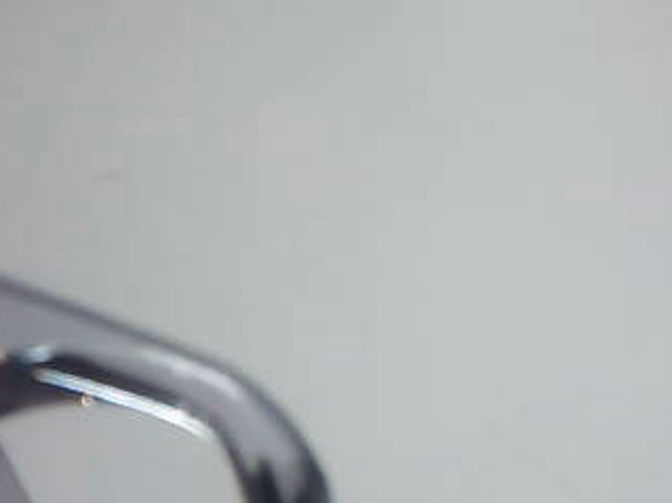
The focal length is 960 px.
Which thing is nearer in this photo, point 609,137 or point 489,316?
point 489,316

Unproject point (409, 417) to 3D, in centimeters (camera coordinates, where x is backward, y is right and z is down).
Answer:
(-19.7, 1.5, 3.4)

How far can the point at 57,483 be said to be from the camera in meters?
0.196

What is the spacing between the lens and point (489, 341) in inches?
8.31

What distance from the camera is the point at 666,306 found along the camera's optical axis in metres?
0.213

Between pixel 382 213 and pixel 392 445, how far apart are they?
7.5cm

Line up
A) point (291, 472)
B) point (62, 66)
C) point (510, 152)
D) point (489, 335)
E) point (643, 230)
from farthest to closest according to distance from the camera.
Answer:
point (62, 66) > point (510, 152) > point (643, 230) > point (489, 335) > point (291, 472)

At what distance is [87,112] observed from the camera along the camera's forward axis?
0.993 ft

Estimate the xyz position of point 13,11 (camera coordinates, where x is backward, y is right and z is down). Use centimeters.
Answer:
(-36.1, -11.6, -8.7)

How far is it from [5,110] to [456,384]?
0.587 feet

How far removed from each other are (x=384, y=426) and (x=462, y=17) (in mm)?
179

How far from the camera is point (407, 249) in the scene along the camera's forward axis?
0.238 metres

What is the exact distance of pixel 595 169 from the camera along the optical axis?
255 millimetres

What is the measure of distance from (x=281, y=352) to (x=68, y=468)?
0.159 feet

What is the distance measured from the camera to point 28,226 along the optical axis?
261 millimetres

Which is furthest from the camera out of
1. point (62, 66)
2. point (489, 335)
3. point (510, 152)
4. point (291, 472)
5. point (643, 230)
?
point (62, 66)

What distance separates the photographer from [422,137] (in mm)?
275

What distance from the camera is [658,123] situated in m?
0.267

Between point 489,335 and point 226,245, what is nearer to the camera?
point 489,335

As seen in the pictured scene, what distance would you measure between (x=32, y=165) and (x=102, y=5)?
99 millimetres

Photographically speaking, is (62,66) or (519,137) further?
(62,66)

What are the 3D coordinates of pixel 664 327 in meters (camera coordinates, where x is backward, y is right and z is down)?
(-0.208, 0.073, 0.017)
